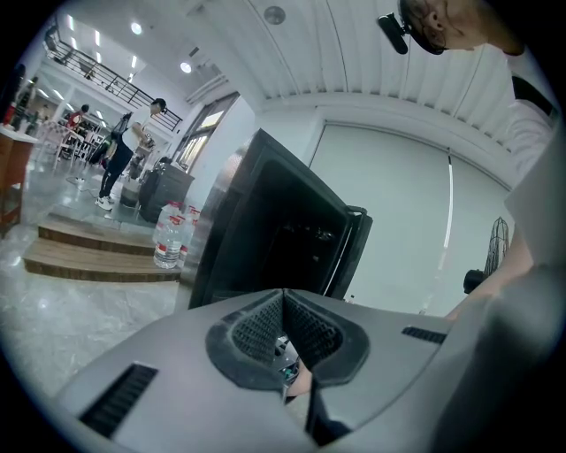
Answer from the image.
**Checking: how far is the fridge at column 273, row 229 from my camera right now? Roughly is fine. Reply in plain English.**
It's 610mm away.

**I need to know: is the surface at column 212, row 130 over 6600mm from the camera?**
no

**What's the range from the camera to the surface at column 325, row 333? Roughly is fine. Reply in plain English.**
That's 62mm.

